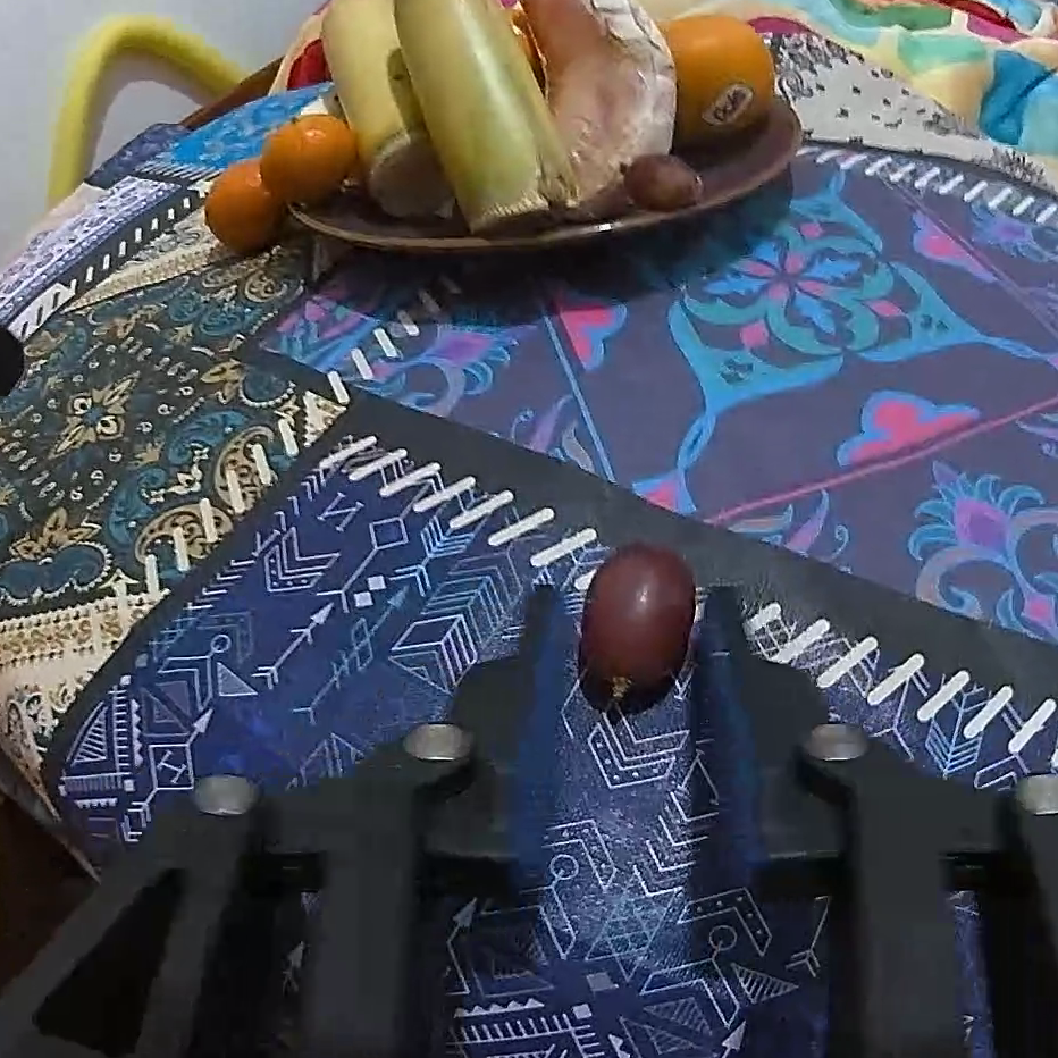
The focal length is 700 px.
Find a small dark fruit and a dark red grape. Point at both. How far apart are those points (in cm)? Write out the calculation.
Small dark fruit: at (662, 178), depth ≈ 18.7 cm
Dark red grape: at (637, 626), depth ≈ 11.2 cm
Difference across the image ≈ 10.4 cm
Depth difference = 18.7 − 11.2 = 7.5 cm
Total distance = √(difference across the image² + depth difference²) = √(10.4² + 7.5²) = 12.8 cm
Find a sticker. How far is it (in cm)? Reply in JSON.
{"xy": [731, 105], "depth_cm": 22.6}
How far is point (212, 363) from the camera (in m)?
0.189
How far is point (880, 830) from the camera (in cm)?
6.2
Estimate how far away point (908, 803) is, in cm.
6.6
